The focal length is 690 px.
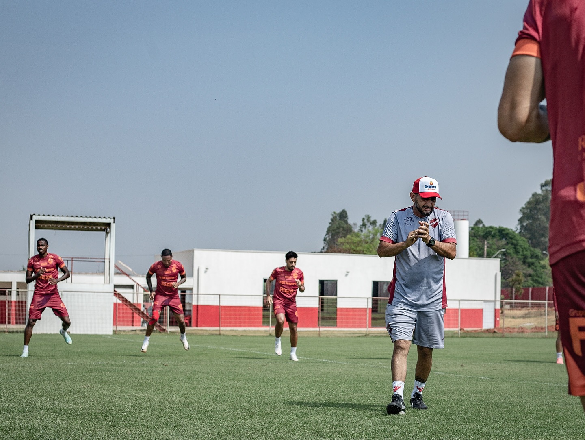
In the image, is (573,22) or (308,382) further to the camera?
(308,382)

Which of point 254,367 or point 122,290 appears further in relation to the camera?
point 122,290

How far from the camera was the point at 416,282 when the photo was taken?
23.5 ft

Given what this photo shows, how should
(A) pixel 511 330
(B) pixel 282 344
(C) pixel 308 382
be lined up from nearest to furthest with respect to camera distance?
1. (C) pixel 308 382
2. (B) pixel 282 344
3. (A) pixel 511 330

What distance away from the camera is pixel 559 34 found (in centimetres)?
212

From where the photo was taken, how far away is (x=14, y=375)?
9.77 m

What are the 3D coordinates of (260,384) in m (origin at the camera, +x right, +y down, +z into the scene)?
(-0.43, 2.19, 9.23)

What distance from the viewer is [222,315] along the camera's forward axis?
3947 cm

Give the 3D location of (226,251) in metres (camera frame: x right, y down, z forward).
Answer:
(-4.19, 1.99, 43.59)

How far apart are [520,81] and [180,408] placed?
556 centimetres

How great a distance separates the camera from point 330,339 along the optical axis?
88.2 feet

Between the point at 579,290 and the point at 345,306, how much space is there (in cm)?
4095

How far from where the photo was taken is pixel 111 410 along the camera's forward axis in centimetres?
667

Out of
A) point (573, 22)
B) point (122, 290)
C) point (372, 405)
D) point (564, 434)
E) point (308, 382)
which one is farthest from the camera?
point (122, 290)

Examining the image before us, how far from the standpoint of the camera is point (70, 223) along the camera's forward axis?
2658 centimetres

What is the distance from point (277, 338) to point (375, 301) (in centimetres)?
2738

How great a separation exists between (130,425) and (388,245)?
9.86 ft

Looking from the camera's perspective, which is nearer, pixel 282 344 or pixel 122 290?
pixel 282 344

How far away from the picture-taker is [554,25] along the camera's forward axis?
84.0 inches

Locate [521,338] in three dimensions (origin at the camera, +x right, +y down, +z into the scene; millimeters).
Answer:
(10007, 5185, 30141)

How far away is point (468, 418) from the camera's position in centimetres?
657

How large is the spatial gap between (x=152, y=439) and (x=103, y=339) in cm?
1735

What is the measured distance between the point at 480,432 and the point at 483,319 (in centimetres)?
3988
